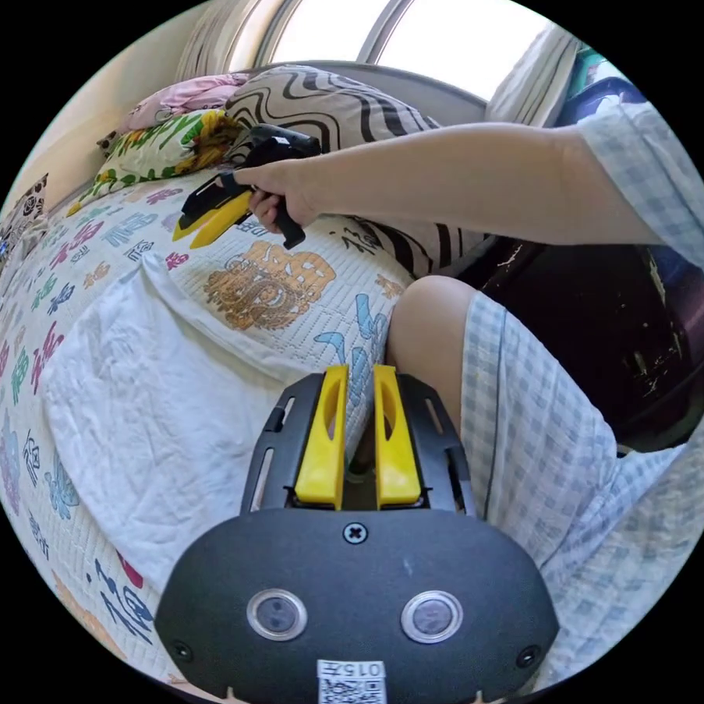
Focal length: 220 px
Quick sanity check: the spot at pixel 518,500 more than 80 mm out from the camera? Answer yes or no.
Yes.
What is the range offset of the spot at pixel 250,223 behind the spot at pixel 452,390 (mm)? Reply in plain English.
It's 207 mm farther away.
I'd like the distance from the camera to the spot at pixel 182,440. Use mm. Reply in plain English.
Close to 185 mm.
